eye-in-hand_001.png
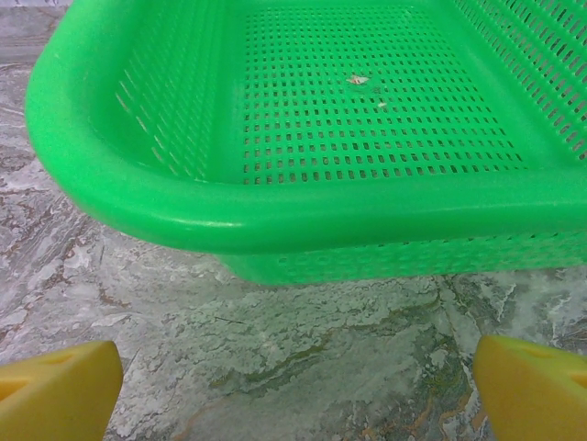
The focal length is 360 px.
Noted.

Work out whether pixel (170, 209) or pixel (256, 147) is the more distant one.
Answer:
Pixel (256, 147).
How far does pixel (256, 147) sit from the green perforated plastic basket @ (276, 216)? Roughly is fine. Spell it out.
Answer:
Fifteen centimetres.
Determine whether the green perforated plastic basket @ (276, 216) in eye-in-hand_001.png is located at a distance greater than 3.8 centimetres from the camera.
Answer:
Yes.
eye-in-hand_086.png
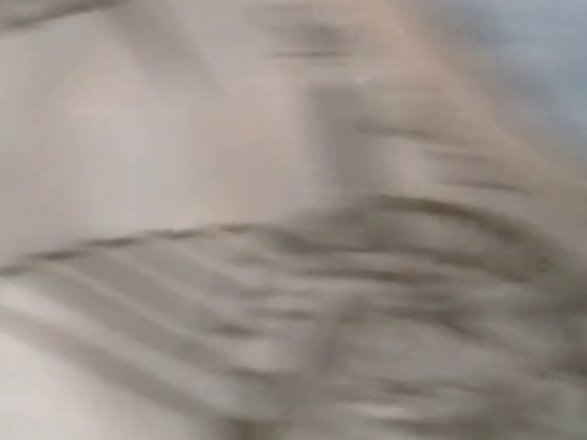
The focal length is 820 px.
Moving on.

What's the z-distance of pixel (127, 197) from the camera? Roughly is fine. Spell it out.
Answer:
Twenty centimetres.
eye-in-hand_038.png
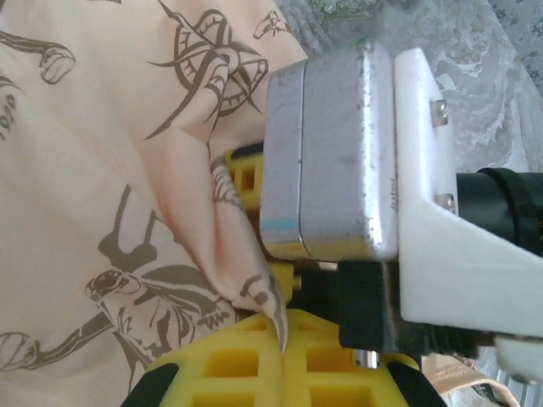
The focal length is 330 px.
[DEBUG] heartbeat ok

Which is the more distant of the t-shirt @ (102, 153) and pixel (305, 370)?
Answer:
The t-shirt @ (102, 153).
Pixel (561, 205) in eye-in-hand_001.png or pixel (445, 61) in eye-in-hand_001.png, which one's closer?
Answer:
Pixel (561, 205) in eye-in-hand_001.png.
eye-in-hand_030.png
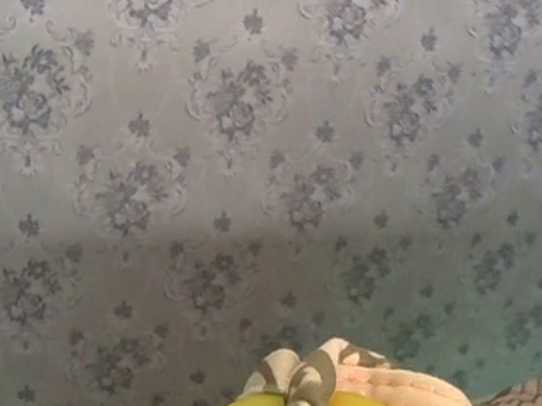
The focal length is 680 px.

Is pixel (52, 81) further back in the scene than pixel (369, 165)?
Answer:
No.
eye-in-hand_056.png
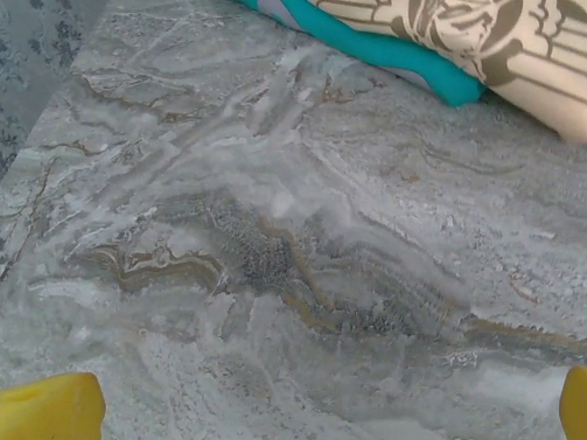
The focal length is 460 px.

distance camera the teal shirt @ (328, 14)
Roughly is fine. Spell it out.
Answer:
Twenty-six centimetres.
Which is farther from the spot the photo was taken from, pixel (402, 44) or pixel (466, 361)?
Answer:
Pixel (402, 44).
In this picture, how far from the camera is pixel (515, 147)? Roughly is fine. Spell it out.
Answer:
Twenty-two centimetres.
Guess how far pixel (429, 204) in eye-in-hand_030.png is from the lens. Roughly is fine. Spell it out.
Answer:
Forty-eight centimetres.
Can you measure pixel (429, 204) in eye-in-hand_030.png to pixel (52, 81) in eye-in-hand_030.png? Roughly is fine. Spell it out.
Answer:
Twenty-seven centimetres.
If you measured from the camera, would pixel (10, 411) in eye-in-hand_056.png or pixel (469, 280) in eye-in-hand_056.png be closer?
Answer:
Pixel (10, 411) in eye-in-hand_056.png.
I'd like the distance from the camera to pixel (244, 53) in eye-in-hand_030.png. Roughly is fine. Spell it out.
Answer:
Thirty-eight centimetres.
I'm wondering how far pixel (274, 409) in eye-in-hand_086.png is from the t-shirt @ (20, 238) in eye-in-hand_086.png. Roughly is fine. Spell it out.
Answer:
Seven centimetres.
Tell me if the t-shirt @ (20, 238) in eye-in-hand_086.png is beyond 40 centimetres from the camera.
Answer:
No.
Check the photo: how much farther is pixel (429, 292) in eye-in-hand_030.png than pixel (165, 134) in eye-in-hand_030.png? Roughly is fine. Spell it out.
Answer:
Thirteen centimetres.
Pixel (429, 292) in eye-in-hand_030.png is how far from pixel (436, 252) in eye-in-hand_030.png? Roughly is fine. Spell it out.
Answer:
Four centimetres.
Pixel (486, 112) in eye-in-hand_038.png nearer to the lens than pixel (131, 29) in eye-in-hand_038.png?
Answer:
No.
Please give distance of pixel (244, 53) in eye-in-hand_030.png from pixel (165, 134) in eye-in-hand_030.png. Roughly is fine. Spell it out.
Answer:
Seven centimetres.
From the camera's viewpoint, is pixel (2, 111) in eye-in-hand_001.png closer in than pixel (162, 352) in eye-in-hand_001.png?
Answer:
No.
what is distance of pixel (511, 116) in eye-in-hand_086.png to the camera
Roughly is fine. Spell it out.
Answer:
Twenty centimetres.
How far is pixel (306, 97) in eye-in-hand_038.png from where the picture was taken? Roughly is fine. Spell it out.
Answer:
Six centimetres.
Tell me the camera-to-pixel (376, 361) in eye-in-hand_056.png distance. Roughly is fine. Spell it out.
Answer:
Nineteen centimetres.
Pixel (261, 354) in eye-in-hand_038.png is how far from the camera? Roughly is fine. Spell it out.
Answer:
Seven centimetres.
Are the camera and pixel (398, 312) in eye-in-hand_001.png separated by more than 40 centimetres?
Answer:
No.
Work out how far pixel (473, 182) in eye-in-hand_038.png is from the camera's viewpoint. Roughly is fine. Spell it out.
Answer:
Eleven centimetres.
